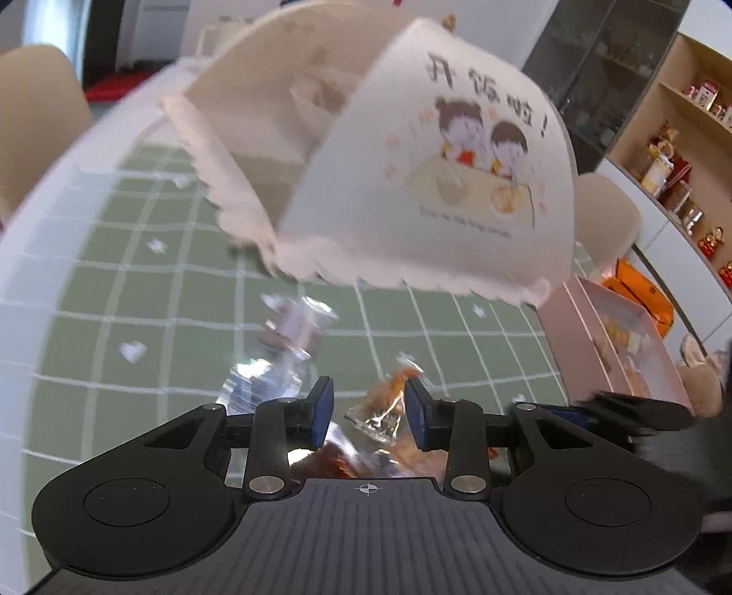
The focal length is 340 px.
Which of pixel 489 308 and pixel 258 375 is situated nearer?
pixel 258 375

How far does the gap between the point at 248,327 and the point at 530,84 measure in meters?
0.430

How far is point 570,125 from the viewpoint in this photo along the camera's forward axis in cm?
128.0

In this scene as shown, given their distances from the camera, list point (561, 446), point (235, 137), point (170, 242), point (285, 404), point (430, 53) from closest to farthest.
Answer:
point (561, 446), point (285, 404), point (170, 242), point (430, 53), point (235, 137)

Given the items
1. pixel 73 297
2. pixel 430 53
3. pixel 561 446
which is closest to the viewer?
pixel 561 446

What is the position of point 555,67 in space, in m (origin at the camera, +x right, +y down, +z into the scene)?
(0.989, -1.225, 1.275)

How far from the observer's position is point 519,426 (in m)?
0.080

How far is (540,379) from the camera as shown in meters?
0.294

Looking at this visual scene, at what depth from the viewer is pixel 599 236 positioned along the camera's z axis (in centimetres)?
105.4

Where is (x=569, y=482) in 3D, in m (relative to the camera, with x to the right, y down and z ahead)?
(0.040, 0.036, 0.052)

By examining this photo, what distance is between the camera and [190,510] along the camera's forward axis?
4.9 centimetres

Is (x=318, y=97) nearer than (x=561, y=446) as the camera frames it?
No

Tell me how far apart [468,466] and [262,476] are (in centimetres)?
4.3

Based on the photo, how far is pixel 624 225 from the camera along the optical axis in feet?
3.200

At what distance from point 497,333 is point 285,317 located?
0.657ft

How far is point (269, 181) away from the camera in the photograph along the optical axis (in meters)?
0.334

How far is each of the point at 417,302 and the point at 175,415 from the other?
21.4 centimetres

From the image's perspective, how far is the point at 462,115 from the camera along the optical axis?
0.962 feet

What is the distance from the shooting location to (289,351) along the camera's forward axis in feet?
0.725

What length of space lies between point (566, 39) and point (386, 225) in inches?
73.75

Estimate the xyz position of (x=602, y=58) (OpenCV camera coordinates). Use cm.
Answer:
(111.9, -115.6, 101.1)

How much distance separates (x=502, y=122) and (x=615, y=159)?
1.259m

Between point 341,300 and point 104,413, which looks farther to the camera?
point 341,300
